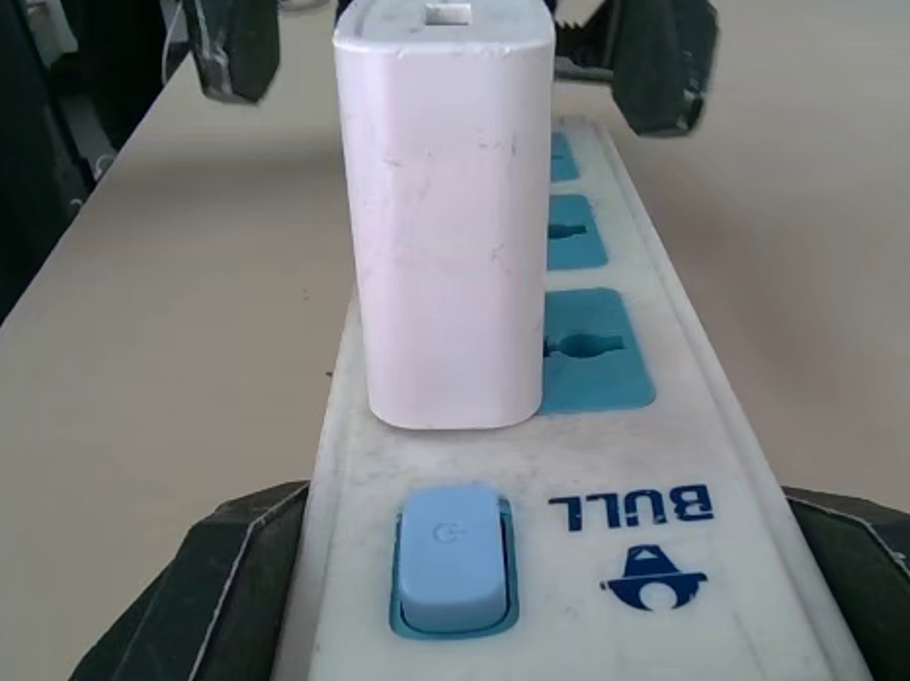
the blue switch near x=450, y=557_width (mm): 11
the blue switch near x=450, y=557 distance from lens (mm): 77
